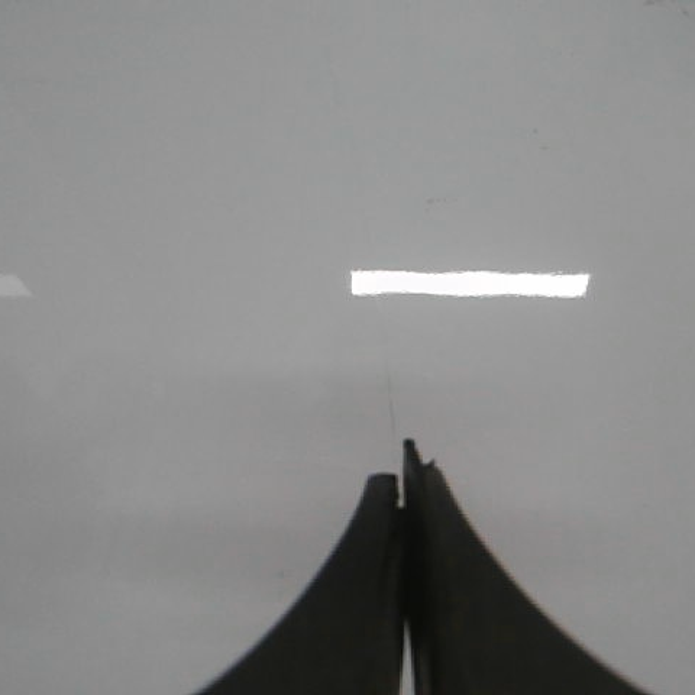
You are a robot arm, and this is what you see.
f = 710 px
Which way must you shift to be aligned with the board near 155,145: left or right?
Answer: Left.
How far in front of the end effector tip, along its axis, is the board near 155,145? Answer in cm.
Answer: 23.1 cm.
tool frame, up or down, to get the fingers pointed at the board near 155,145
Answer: Up.
